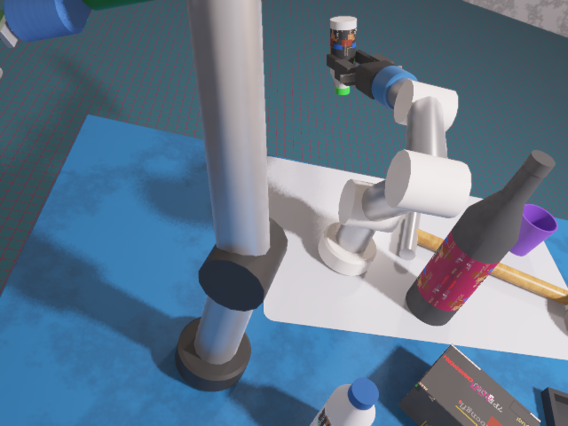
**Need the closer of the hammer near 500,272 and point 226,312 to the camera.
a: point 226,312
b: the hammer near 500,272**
a

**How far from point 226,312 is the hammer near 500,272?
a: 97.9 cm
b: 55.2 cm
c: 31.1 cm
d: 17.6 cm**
b

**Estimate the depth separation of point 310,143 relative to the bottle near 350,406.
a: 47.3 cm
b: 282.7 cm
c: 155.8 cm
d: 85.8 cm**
c

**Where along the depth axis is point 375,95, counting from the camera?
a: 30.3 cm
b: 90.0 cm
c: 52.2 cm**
b

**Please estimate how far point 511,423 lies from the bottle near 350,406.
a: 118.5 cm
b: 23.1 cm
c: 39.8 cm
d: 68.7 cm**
b

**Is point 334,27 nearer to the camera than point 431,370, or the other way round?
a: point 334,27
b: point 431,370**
b

